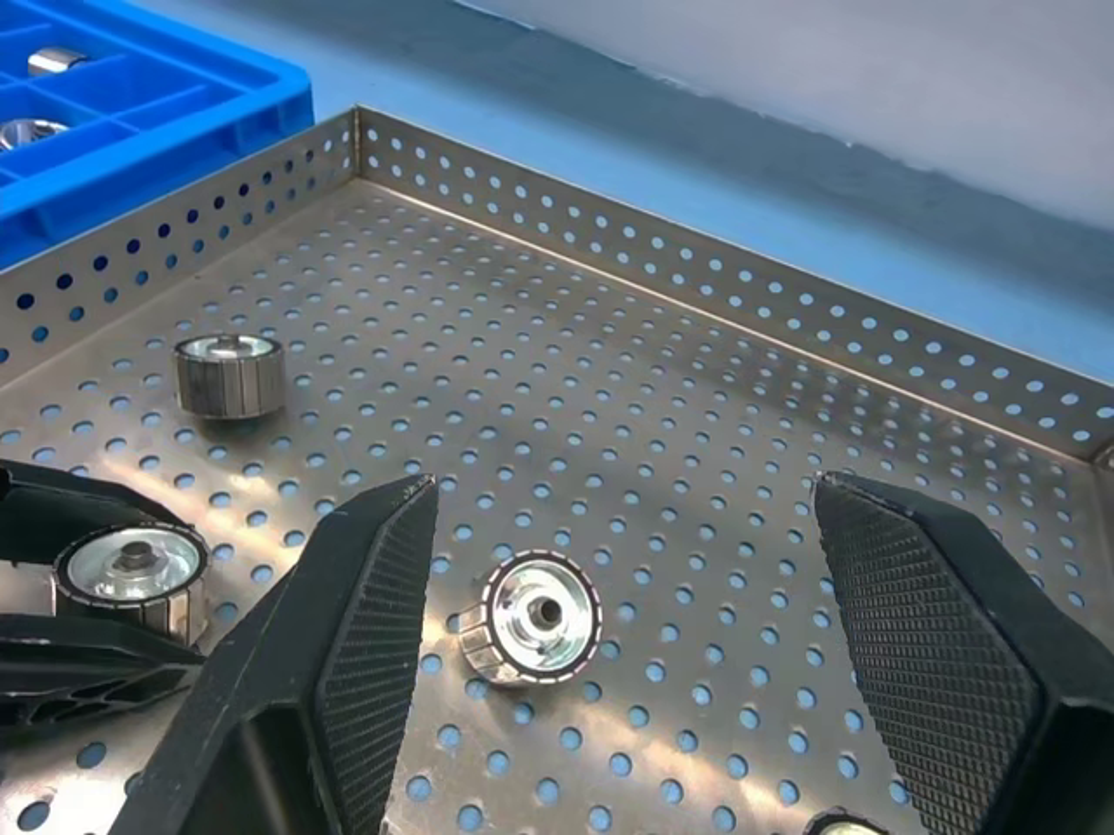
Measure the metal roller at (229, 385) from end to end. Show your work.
Actual size ≈ 3.2 cm
Edges: (229, 334), (229, 418)
Apparent size = 418 − 334 = 84 px
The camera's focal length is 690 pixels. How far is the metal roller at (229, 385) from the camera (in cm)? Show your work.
Depth = focal length × actual size / apparent size = 690 × 3.2 / 84 = 26.3 cm
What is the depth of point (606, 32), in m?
0.666
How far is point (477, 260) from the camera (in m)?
0.377
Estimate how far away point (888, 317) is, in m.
0.333
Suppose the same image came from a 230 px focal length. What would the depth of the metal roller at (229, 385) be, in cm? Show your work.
Depth = focal length × actual size / apparent size = 230 × 3.2 / 84 = 8.8 cm
